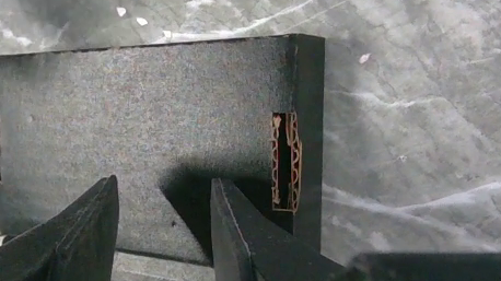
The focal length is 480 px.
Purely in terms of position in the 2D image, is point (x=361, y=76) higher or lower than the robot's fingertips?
higher
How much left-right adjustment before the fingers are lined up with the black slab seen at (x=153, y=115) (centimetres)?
0.4 cm to the left
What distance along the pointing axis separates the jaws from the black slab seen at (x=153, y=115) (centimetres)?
around 2.4 cm
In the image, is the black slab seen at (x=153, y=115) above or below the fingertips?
above
